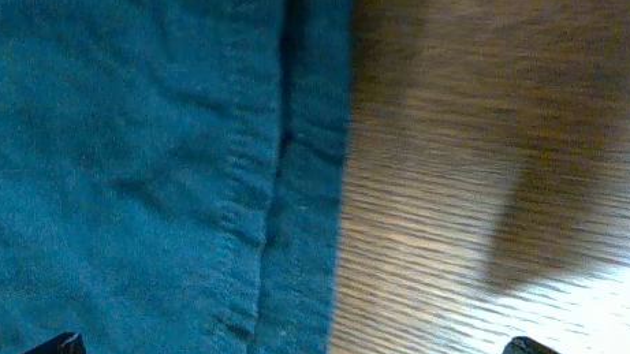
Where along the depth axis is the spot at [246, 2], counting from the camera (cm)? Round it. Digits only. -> 11
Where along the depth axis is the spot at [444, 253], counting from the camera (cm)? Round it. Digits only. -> 11
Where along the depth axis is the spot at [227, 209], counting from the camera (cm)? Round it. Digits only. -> 13
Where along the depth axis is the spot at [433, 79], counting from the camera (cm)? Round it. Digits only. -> 10
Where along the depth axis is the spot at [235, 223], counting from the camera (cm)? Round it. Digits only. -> 13
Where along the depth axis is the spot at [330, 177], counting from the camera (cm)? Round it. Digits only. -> 12
